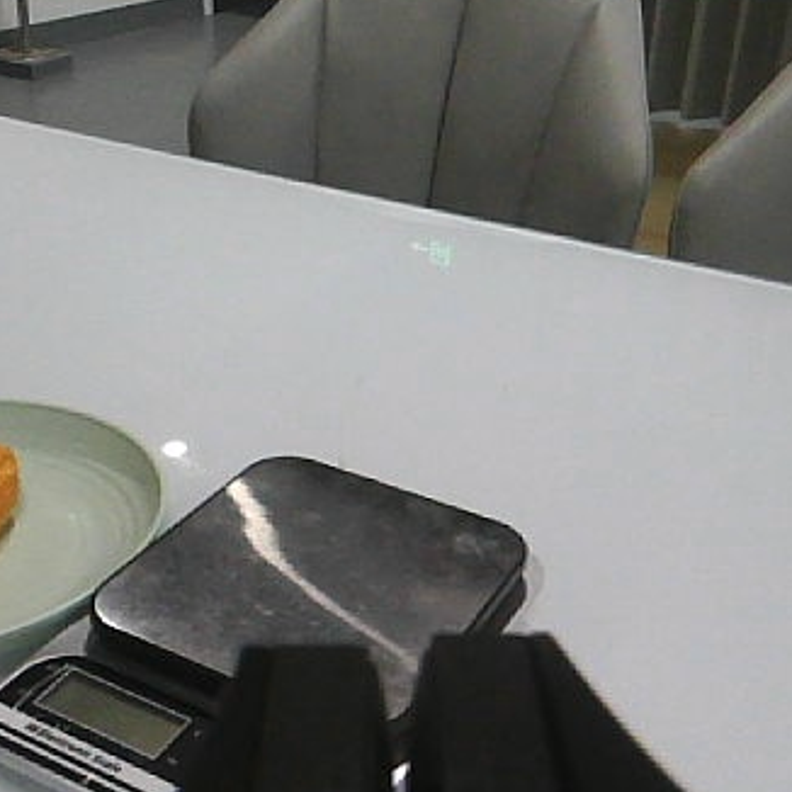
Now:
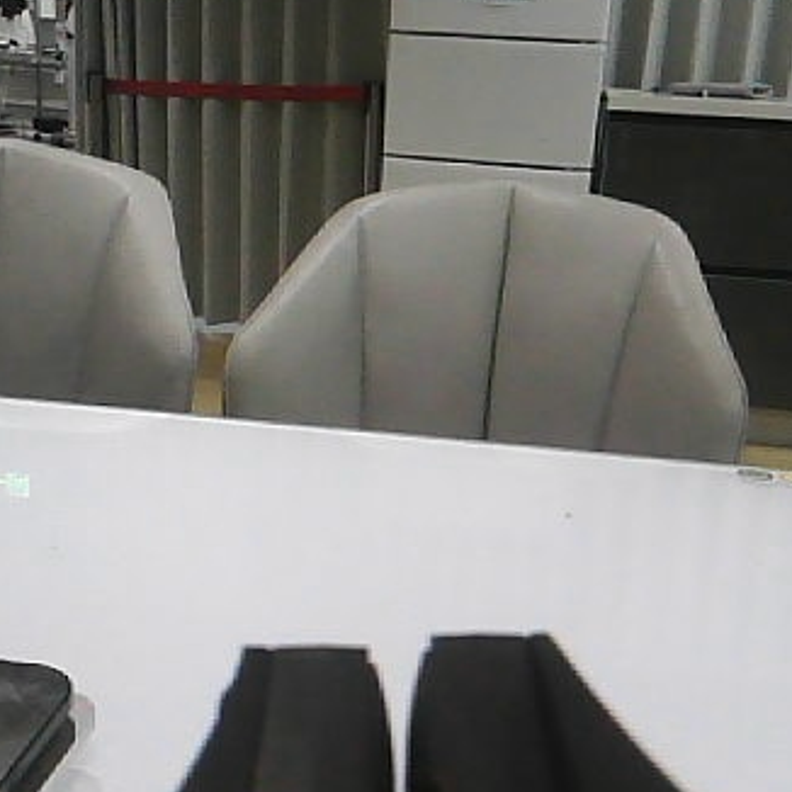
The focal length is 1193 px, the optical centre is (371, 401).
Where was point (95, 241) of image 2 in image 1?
[560, 50]
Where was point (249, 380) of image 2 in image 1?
[701, 216]
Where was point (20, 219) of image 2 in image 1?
[488, 24]
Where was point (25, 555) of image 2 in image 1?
[477, 392]
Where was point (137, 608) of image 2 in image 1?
[579, 465]
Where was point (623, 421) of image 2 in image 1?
out of view
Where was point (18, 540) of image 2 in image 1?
[471, 375]
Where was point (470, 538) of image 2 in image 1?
out of view
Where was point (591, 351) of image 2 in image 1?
out of view
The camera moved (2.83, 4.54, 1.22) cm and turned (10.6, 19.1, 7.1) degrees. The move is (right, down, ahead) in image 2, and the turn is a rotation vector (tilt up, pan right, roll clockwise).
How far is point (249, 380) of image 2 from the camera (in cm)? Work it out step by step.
Match in image 1: (701, 216)
Lens distortion: small
Without the rotation = (701, 216) rotated by (-10.6, -19.1, -7.1) degrees = (283, 429)
Disparity in y = 429 - 380 = 49 px
Pixels from centre = 429 - 401 = 28 px
Depth = (focal length · move down - pixels from centre · move ahead) / disparity = (1193 · 4.54 - 28 · 1.22) / 49 = (5416.22 - 34.16) / 49 = 5382.06 / 49 = 109.8 cm
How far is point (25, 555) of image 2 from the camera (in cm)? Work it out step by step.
Match in image 1: (477, 392)
Lens distortion: small
Without the rotation = (477, 392) rotated by (-10.6, -19.1, -7.1) degrees = (84, 631)
Disparity in y = 631 - 555 = 76 px
Pixels from centre = 631 - 401 = 230 px
Depth = (focal length · move down - pixels from centre · move ahead) / disparity = (1193 · 4.54 - 230 · 1.22) / 76 = (5416.22 - 280.6) / 76 = 5135.62 / 76 = 67.6 cm
